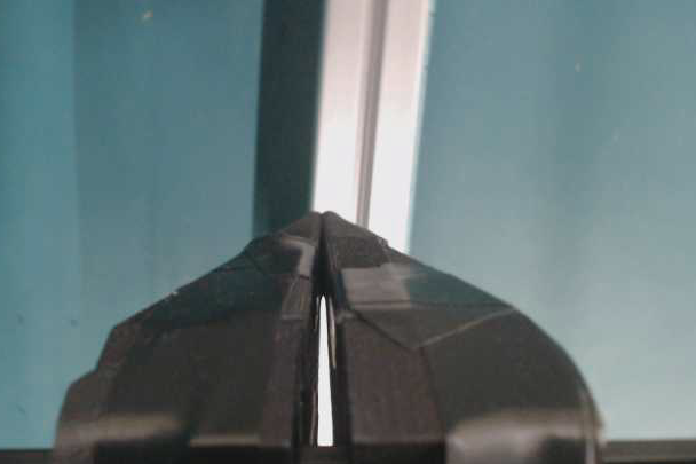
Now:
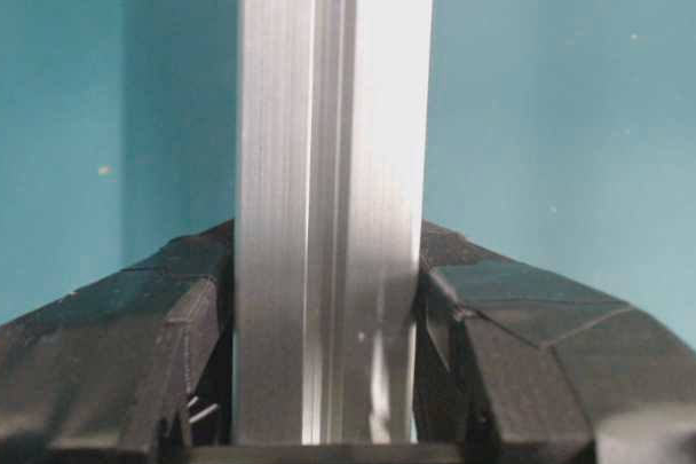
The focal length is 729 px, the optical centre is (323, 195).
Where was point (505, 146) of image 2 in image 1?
[539, 23]
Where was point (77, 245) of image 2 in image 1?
[117, 121]
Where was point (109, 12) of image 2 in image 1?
out of view
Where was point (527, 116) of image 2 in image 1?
out of view
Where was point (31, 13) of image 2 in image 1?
out of view
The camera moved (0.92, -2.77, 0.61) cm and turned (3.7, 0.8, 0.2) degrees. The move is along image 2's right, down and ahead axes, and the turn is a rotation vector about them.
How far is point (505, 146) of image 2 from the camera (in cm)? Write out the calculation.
Same point in image 1: (539, 23)
Lens distortion: small
Corrected for the turn = (539, 23) rotated by (-3.7, -0.8, -0.2) degrees = (525, 72)
Shift in y = 72 - 146 = -74 px
Pixels from centre = 72 - 195 = -123 px
Depth = (focal length × move down - pixels from centre × move ahead) / shift = (729 × (-2.77) - (-123) × 0.61) / (-74) = (-2019.33 - (-75.03)) / (-74) = -1944.3 / (-74) = 26.3 cm
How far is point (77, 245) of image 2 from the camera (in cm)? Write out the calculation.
Same point in image 1: (117, 121)
Lens distortion: small
Corrected for the turn = (117, 121) rotated by (-3.7, -0.8, -0.2) degrees = (107, 169)
Shift in y = 169 - 245 = -76 px
Pixels from centre = 169 - 195 = -26 px
Depth = (focal length × move down - pixels from centre × move ahead) / shift = (729 × (-2.77) - (-26) × 0.61) / (-76) = (-2019.33 - (-15.86)) / (-76) = -2003.47 / (-76) = 26.4 cm
